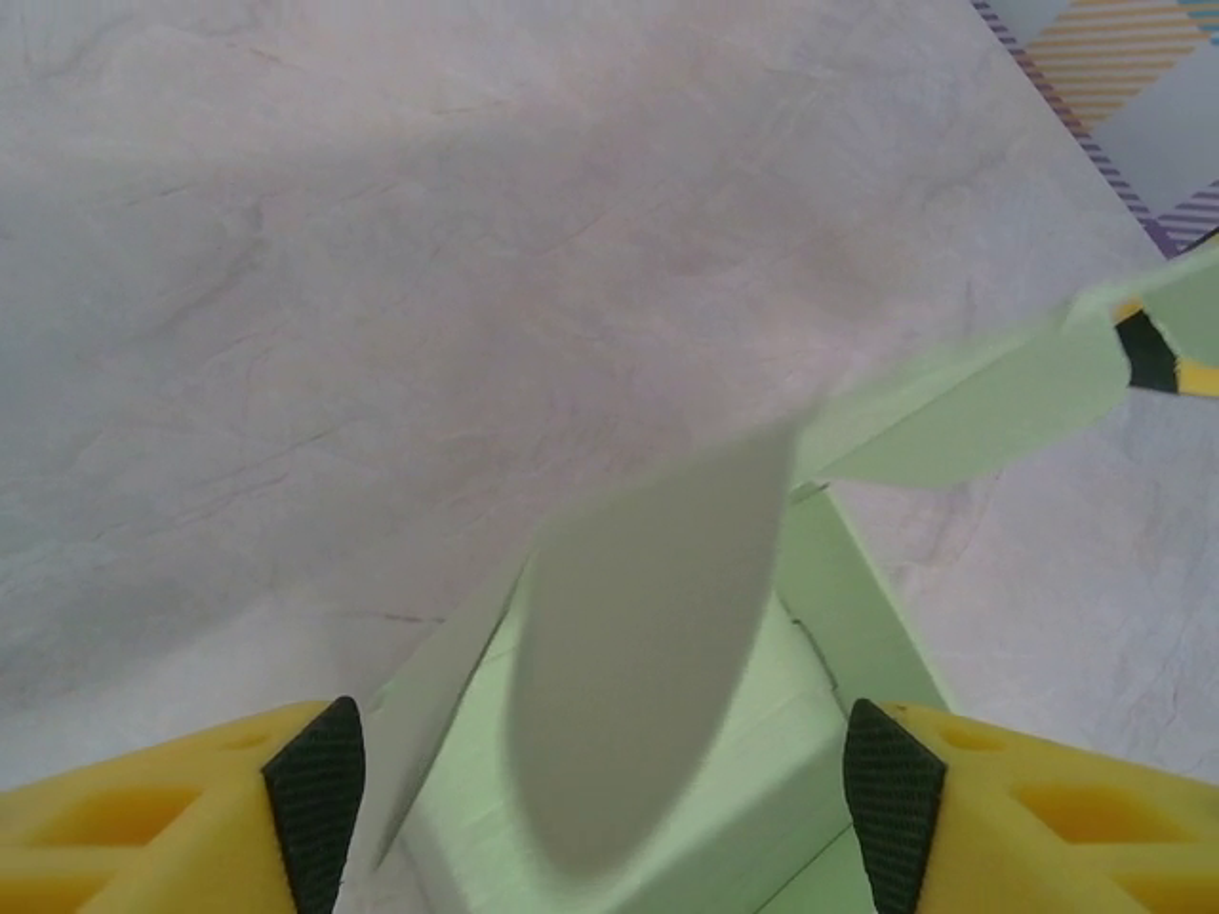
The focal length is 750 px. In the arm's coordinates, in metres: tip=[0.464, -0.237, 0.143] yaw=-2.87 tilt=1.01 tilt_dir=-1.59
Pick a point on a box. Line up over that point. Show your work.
Box: at (764, 745)
Going straight down, the gripper lands at: (406, 803)
Gap right in the picture ~ 0.112 m
Gap up in the picture ~ 0.020 m
Picture right, in the arm's axes = (cos(yaw), sin(yaw)) = (cos(-2.87), sin(-2.87)) = (-0.963, -0.268)
Picture up, in the arm's axes = (-sin(yaw), cos(yaw)) = (0.268, -0.963)
Move = gap right * picture right + gap up * picture up = 0.112 * (-0.963, -0.268) + 0.020 * (0.268, -0.963) = (-0.102, -0.049) m
Goal = tip + move = (0.464, -0.237) + (-0.102, -0.049) = (0.362, -0.286) m
Distance to move = sqrt((-0.102)**2 + (-0.049)**2) = 0.113 m
Already lined up (within 0.02 m)? 0.113 >= 0.02, so no
